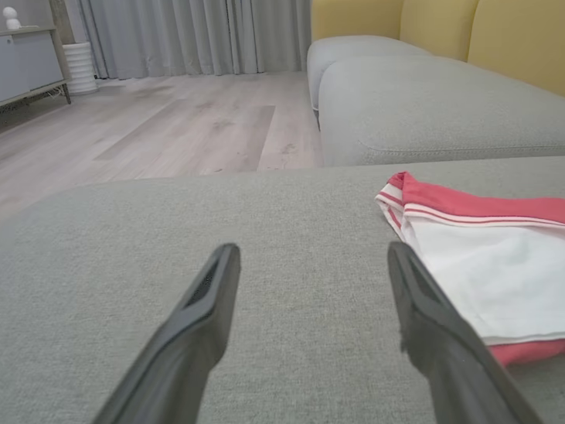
Input: The surface at (284,64) or the surface at (297,140), farther from camera? Answer in a sentence.
Output: Comparing the surface at (284,64) with the surface at (297,140), the object at greater depth is the surface at (284,64).
Input: Tell me by how much the surface at (105,141) is farther from the camera than the surface at (348,160). Answer in a sentence.
Output: Depth-wise, the surface at (105,141) exceeds the surface at (348,160) by 3.9 feet.
Input: I'd like the distance from the camera to the surface at (426,192). Answer in a sentence.
Output: The range from the camera to the surface at (426,192) is 1.0 feet.
